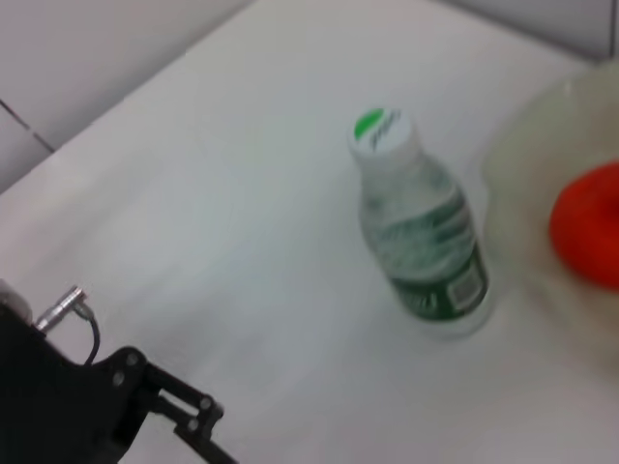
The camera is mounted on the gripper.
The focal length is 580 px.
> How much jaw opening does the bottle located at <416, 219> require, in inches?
My estimate is 2 in.
